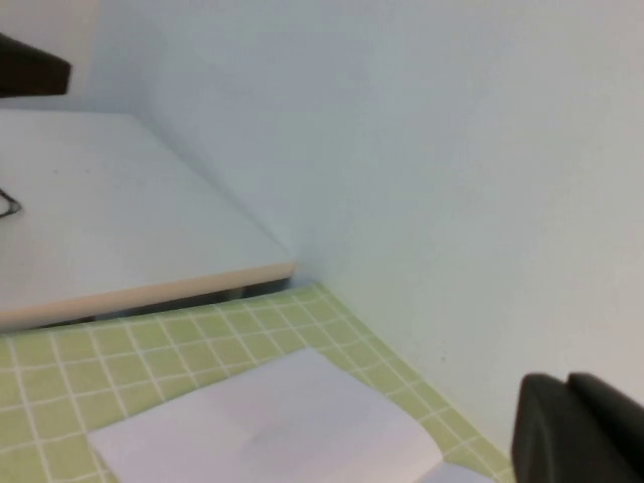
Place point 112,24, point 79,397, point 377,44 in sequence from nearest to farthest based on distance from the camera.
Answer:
point 79,397, point 377,44, point 112,24

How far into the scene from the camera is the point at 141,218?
0.851 meters

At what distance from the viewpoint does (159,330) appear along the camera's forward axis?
65.1 cm

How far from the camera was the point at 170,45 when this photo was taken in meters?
1.076

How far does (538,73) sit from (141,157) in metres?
0.671

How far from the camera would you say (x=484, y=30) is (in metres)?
0.611

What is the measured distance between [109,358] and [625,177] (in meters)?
0.500

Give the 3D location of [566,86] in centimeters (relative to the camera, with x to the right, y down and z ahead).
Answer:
(22.2, -15.3, 55.5)

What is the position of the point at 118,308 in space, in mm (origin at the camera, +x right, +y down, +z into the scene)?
(-234, 61, 712)

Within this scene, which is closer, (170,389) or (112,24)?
(170,389)

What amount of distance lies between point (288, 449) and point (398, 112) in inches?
15.41

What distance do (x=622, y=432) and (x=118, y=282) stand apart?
26.93 inches

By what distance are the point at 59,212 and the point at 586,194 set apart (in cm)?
63.7

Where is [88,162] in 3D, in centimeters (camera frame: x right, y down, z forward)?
(-36.0, -14.5, 95.6)

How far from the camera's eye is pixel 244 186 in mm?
952

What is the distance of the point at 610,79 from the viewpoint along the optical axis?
0.526 m

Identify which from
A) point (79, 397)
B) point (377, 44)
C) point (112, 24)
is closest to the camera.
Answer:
point (79, 397)

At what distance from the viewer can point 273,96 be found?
34.59 inches

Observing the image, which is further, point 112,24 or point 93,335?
point 112,24

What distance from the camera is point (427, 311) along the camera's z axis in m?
0.703

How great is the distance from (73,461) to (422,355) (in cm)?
39.0

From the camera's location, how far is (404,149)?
705 mm

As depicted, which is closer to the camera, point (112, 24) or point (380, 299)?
point (380, 299)
